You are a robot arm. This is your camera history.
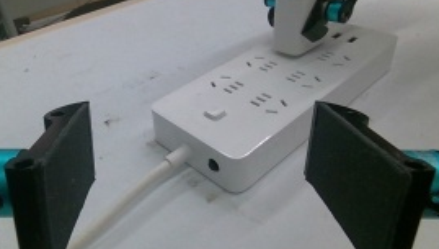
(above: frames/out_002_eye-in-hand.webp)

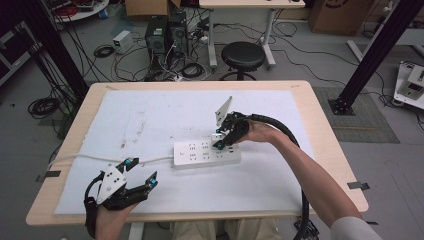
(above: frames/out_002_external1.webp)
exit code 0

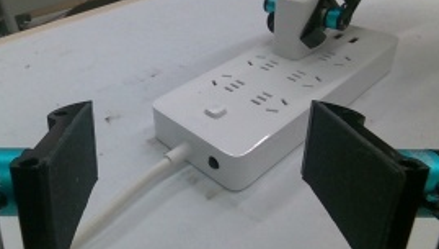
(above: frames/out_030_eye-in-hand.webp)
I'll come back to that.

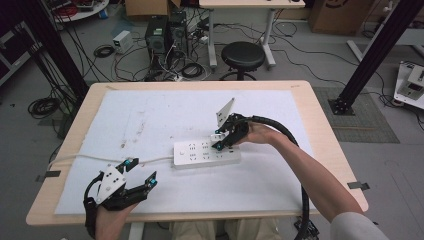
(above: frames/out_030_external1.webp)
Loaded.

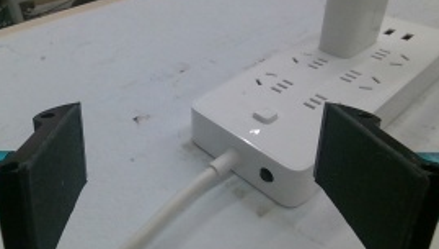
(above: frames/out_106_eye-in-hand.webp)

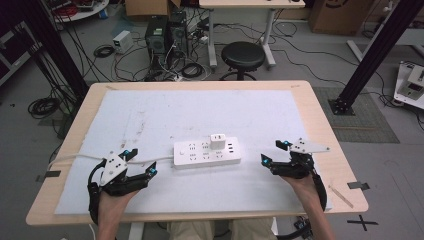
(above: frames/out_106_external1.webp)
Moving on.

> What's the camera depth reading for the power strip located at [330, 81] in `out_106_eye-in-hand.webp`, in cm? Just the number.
25.1
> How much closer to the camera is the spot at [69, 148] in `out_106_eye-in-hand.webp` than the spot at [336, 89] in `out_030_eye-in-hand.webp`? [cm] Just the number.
18.0
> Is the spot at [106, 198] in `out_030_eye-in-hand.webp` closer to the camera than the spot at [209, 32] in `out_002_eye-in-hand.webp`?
yes
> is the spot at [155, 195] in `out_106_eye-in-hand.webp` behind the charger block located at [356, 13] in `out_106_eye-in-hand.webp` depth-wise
no
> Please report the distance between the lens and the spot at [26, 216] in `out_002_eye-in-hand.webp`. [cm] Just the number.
7.0
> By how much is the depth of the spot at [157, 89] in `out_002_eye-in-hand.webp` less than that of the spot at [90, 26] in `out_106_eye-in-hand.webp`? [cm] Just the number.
7.4
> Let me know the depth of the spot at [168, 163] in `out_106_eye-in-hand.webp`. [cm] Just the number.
22.8
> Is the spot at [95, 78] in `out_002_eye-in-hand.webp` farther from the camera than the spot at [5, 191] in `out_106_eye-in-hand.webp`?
yes
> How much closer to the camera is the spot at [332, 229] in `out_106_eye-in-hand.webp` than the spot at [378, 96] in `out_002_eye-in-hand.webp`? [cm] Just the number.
11.5
